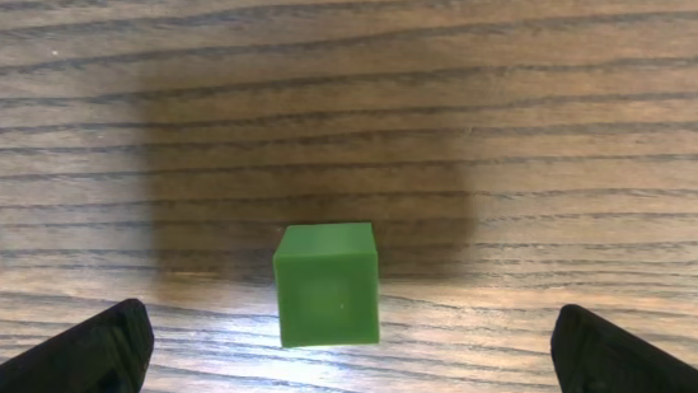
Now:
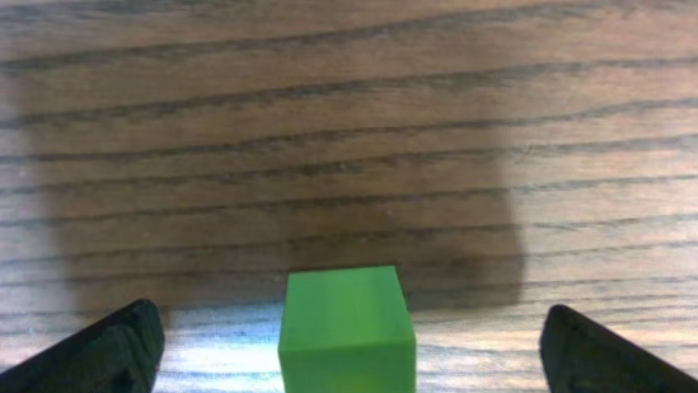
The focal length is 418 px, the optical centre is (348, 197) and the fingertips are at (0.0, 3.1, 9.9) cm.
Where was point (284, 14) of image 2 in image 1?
[292, 28]
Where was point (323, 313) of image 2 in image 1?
[308, 241]
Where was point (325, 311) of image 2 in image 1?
[310, 240]
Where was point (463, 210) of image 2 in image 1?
[422, 178]
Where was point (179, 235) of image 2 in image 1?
[206, 190]
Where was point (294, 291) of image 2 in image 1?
[289, 233]
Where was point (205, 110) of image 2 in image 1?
[233, 93]
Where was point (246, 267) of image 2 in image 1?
[254, 219]
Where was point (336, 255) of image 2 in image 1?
[324, 212]
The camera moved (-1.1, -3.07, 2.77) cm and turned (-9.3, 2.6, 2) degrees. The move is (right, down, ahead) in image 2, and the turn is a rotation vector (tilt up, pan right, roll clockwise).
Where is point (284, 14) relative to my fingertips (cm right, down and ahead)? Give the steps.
Match in image 1: (292, 28)
Lens distortion: small
Without the rotation = (292, 28) rotated by (9.3, -2.6, -2) degrees = (259, -56)
Disparity in y = -56 − 14 = -70 px
Pixels from centre = -56 − 197 = -253 px
Depth = (focal length × move down − pixels from centre × move ahead) ÷ disparity = (418 × (-3.07) − (-253) × 2.77) ÷ (-70) = (-1283.26 − (-700.81)) ÷ (-70) = -582.45 ÷ (-70) = 8.3 cm
Right of the camera = (x − centre x) × depth ÷ focal length = (284 − 348) × 8.3 ÷ 418 = -1.3 cm
Down from the camera = (y − centre y) × depth ÷ focal length = (14 − 197) × 8.3 ÷ 418 = -3.6 cm
From the fingertips = (right, down, depth) − fingertips = (-1.3, -3.6, 8.3) − (0.0, 3.1, 9.9) = (-1.3, -6.7, -1.6) cm
Between the fingers? no
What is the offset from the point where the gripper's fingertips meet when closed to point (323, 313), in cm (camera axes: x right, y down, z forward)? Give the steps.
Match in image 1: (308, 241)
Lens distortion: small
Without the rotation = (308, 241) rotated by (9.3, -2.6, -2) degrees = (289, 175)
Disparity in y = 175 − 313 = -138 px
Pixels from centre = 175 − 197 = -22 px
Depth = (focal length × move down − pixels from centre × move ahead) ÷ disparity = (418 × (-3.07) − (-22) × 2.77) ÷ (-138) = (-1283.26 − (-60.94)) ÷ (-138) = -1222.32 ÷ (-138) = 8.9 cm
Right of the camera = (x − centre x) × depth ÷ focal length = (323 − 348) × 8.9 ÷ 418 = -0.5 cm
Down from the camera = (y − centre y) × depth ÷ focal length = (313 − 197) × 8.9 ÷ 418 = 2.5 cm
From the fingertips = (right, down, depth) − fingertips = (-0.5, 2.5, 8.9) − (0.0, 3.1, 9.9) = (-0.5, -0.6, -1.0) cm
Between the fingers? maybe
